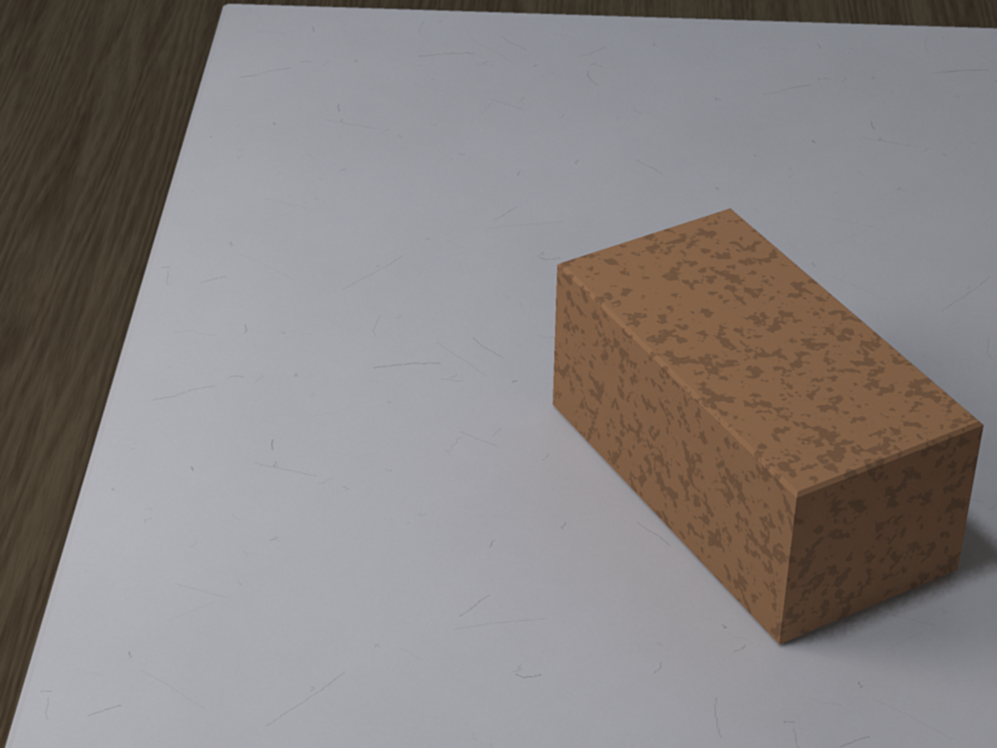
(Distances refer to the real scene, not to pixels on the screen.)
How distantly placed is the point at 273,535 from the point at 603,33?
24.7cm

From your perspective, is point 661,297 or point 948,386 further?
point 948,386

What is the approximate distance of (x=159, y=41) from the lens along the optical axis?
2.348 metres

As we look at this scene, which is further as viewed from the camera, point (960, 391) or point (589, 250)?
point (589, 250)

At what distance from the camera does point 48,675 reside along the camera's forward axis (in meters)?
0.482

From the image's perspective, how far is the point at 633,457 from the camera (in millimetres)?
525

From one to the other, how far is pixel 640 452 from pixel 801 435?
0.052m

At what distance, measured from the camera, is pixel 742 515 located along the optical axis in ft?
1.600

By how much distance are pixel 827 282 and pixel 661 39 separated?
13.4 centimetres

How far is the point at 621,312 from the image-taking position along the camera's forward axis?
0.514 meters

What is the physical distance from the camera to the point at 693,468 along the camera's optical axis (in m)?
0.501

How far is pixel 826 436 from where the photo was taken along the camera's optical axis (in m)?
0.480

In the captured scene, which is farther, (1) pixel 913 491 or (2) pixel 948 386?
(2) pixel 948 386

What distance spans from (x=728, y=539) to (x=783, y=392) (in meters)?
0.034

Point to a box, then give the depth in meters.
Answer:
(763,421), 0.484 meters

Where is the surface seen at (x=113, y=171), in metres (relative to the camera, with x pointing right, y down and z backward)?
(-0.363, -0.191, -2.151)

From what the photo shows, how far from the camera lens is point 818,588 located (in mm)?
487

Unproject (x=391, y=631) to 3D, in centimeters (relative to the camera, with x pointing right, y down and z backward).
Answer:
(-2.3, 5.6, -49.4)
